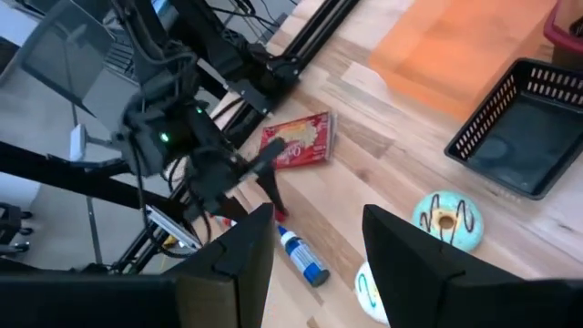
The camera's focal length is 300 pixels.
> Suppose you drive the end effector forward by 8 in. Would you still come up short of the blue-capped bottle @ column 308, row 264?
Yes.
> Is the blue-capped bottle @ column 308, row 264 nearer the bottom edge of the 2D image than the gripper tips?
Yes.
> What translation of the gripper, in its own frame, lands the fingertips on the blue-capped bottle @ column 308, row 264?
Right 0.5 in, down 9.6 in and forward 10.7 in.
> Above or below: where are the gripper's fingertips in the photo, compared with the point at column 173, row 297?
Above.
